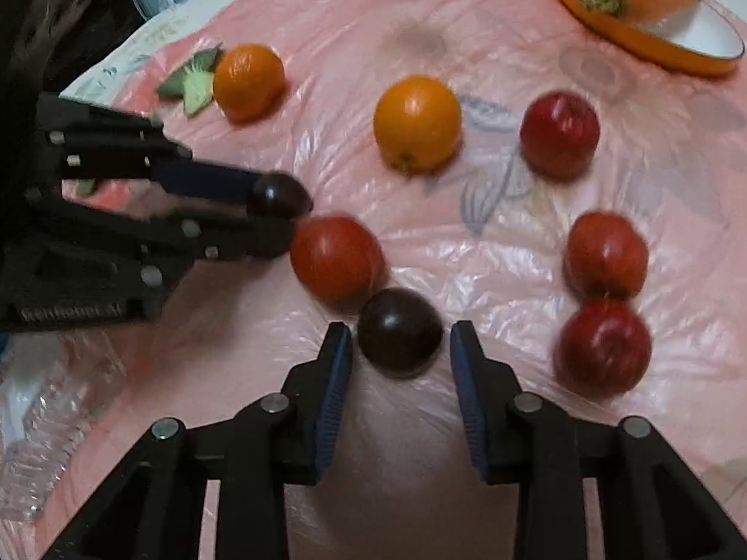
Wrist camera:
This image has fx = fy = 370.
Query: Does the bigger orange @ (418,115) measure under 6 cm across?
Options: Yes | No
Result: Yes
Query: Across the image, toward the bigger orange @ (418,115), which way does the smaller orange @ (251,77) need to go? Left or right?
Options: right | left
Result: right
